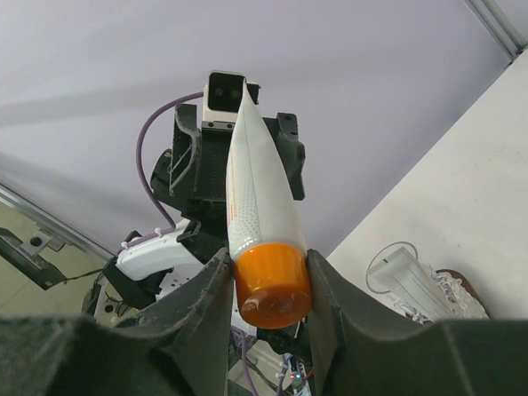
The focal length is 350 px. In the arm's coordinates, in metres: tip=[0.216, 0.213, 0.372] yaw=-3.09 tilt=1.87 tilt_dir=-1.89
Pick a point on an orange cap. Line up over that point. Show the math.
Orange cap: pixel (271, 275)
Spot straight below the gripper: (270, 256)
Error right in the image ~ 0.007 m
Error up in the image ~ -0.027 m
Image right, in the arm's axes = (cos(yaw), sin(yaw)) = (cos(-3.09), sin(-3.09)) = (-0.999, -0.052)
Image up, in the arm's axes = (-sin(yaw), cos(yaw)) = (0.052, -0.999)
Move = error right * image right + error up * image up = 0.007 * (-0.999, -0.052) + (-0.027) * (0.052, -0.999) = (-0.008, 0.027) m
New position = tip + move = (0.216, 0.213) + (-0.008, 0.027) = (0.208, 0.240) m
Distance to move = sqrt((-0.008)**2 + 0.027**2) = 0.028 m
Already lined up (within 0.02 m)? 0.028 >= 0.02, so no
